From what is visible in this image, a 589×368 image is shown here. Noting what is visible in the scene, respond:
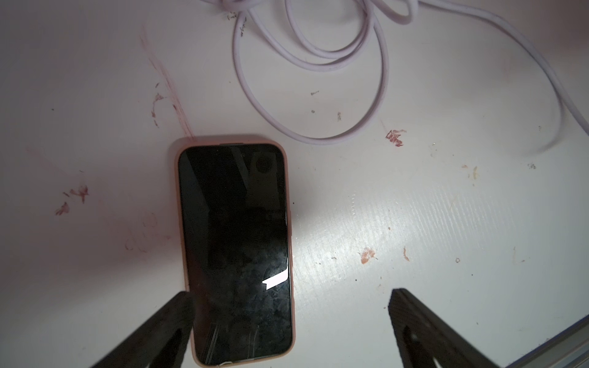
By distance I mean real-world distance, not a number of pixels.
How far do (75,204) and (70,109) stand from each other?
0.191ft

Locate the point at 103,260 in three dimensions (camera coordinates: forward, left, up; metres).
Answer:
(0.143, 0.131, -0.051)

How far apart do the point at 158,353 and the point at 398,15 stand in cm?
24.0

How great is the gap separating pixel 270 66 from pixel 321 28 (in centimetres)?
4.7

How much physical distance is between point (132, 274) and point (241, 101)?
140 mm

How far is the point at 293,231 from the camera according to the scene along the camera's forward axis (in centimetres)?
16.2

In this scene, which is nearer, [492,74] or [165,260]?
[165,260]

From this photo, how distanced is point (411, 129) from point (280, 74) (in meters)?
0.113

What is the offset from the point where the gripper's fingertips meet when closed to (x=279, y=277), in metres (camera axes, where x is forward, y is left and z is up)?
(0.058, 0.010, -0.016)

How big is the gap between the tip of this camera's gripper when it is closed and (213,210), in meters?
0.080

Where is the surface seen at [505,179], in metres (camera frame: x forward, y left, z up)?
(0.187, -0.193, 0.002)

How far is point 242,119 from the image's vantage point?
15.1cm

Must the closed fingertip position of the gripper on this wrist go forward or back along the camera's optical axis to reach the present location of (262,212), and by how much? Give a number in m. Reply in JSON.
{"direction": "forward", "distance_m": 0.053}

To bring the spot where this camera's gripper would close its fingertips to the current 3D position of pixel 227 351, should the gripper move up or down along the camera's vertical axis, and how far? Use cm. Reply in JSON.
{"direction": "down", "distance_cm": 6.7}

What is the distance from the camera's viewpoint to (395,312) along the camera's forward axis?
0.092 m

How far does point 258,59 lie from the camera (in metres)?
0.150

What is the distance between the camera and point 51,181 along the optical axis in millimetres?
136

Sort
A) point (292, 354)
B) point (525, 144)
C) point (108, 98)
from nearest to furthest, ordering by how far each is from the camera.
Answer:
point (108, 98) → point (292, 354) → point (525, 144)

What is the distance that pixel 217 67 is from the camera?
14.6 centimetres

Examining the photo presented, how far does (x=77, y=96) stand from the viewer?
0.443ft

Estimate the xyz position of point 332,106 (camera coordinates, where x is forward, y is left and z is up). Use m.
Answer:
(0.160, -0.031, 0.055)

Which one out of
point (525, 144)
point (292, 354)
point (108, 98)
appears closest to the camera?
point (108, 98)

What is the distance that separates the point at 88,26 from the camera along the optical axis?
13.4cm

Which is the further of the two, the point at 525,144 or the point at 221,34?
the point at 525,144

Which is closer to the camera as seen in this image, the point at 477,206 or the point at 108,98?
the point at 108,98

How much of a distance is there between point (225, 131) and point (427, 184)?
17.0 centimetres

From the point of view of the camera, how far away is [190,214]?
142mm
